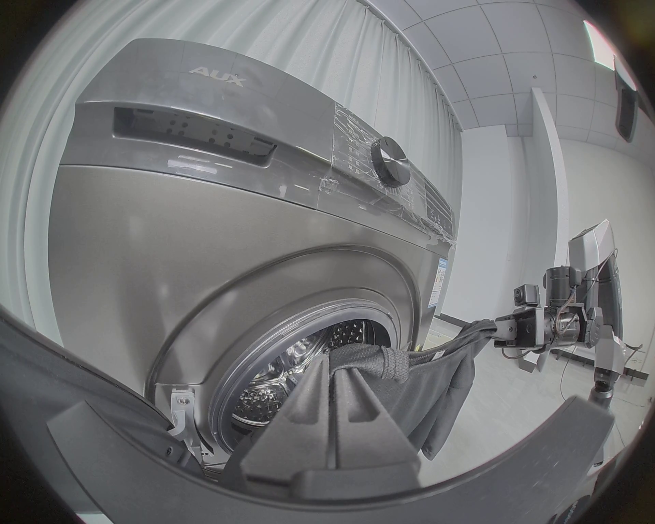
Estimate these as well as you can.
the spot at pixel column 186, row 376 distance to camera - 11.6 centimetres
closer to viewer the spot at pixel column 468, row 145 vs the spot at pixel column 312, row 301 - The spot at pixel column 312, row 301
measured depth of the spot at pixel column 198, row 179 - 9.6 centimetres
the spot at pixel column 335, row 304 camera range - 19.9 centimetres
camera range to the spot at pixel column 351, row 144 - 15.7 centimetres
distance the spot at pixel column 186, row 376 to the spot at pixel column 335, row 304 - 17.0 centimetres
real distance the spot at pixel column 468, row 145 to the spot at pixel column 351, row 144 - 306.8 centimetres
camera depth of the spot at pixel column 470, row 315 - 185.7 centimetres
